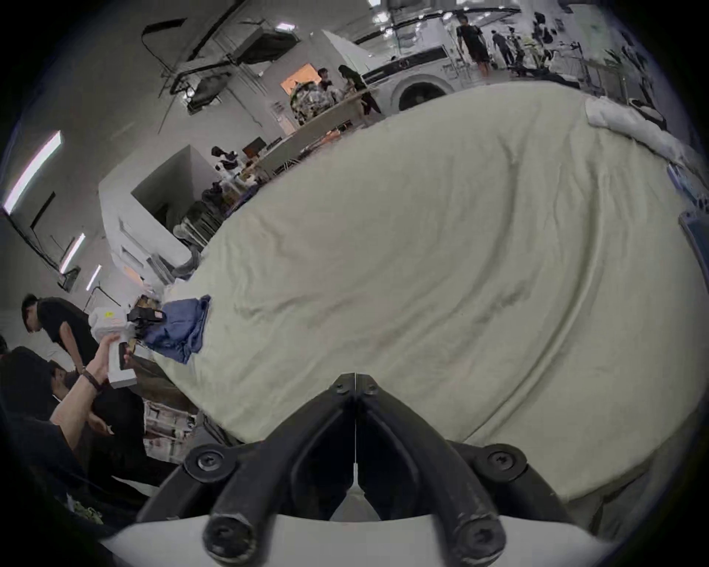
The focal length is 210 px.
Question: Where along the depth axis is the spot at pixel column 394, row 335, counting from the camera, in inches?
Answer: ~7.4 inches

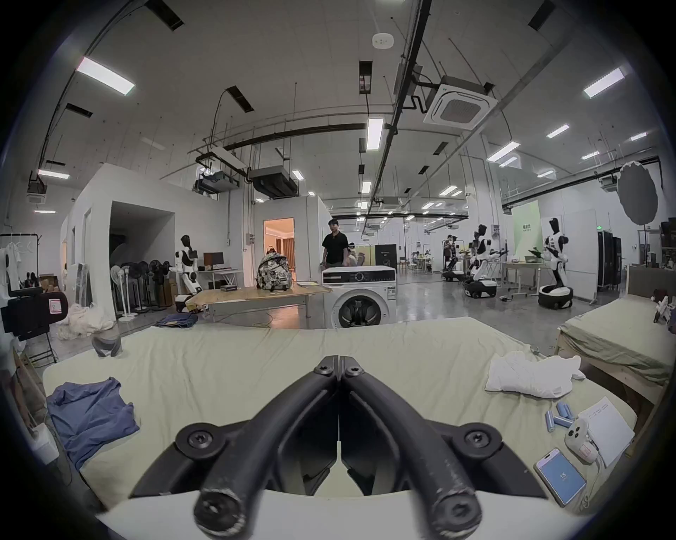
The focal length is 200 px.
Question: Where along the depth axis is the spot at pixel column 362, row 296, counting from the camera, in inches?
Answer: ~62.6 inches

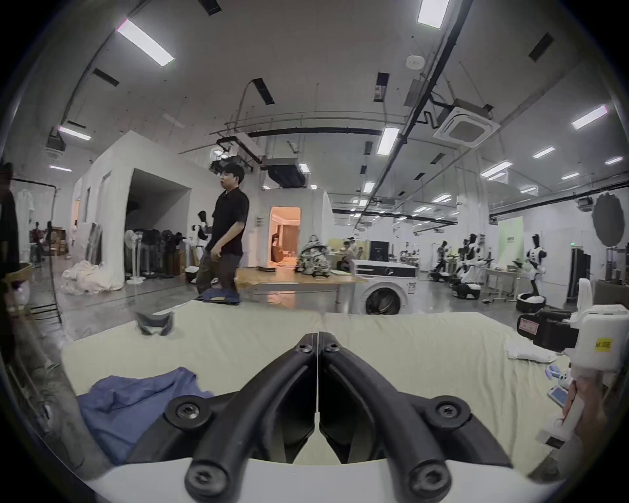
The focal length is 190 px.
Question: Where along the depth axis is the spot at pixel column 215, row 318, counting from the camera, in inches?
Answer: ~31.9 inches

